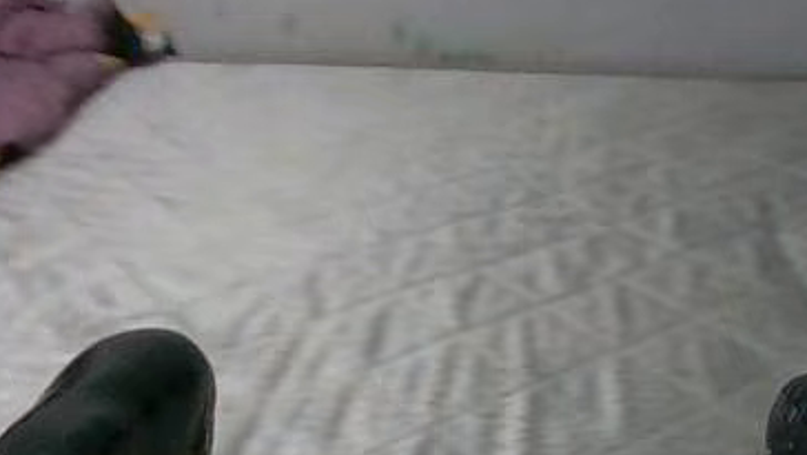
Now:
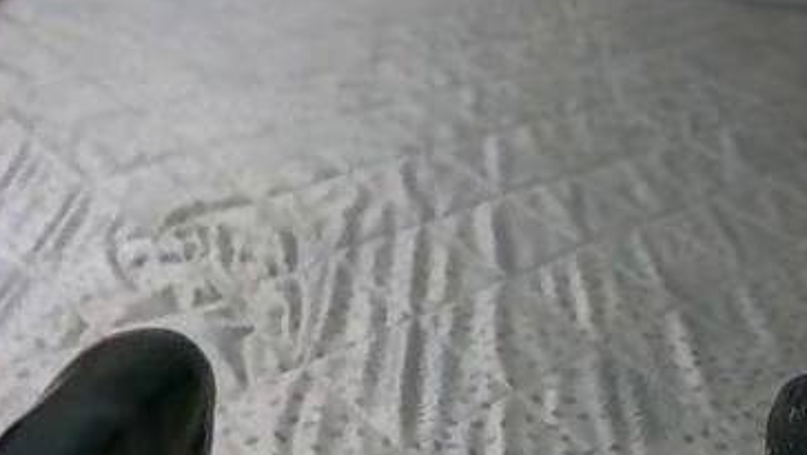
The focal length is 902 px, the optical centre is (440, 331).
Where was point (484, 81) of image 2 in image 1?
[431, 185]
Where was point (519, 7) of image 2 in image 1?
[501, 112]
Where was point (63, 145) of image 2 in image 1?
[25, 276]
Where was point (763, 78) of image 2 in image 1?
[736, 153]
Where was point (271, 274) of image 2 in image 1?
hidden
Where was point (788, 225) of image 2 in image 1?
[695, 298]
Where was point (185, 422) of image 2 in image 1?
on the gripper
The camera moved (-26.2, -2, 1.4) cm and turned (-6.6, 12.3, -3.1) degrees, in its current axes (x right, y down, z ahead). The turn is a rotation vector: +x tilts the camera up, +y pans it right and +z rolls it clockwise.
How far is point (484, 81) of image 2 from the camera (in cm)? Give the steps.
In image 1: (431, 185)
Lens distortion: small
With the camera's turn undone = (431, 185) rotated by (6.6, -12.3, 3.1) degrees = (242, 65)
Shift in x = 242 - 484 = -242 px
Pixels from centre = 242 - 440 = -198 px
Depth = (focal length * move right - pixels from centre * move ahead) / shift = (902 * (-26.2) - (-198) * 1.4) / (-242) = (-23632.4 - (-277.2)) / (-242) = -23355.2 / (-242) = 96.5 cm
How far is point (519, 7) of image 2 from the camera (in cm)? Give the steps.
In image 1: (501, 112)
Lens distortion: small
With the camera's turn undone = (501, 112) rotated by (6.6, -12.3, 3.1) degrees = (320, -6)
Shift in x = 320 - 519 = -199 px
Pixels from centre = 320 - 440 = -120 px
Depth = (focal length * move right - pixels from centre * move ahead) / shift = (902 * (-26.2) - (-120) * 1.4) / (-199) = (-23632.4 - (-168)) / (-199) = -23464.4 / (-199) = 117.9 cm
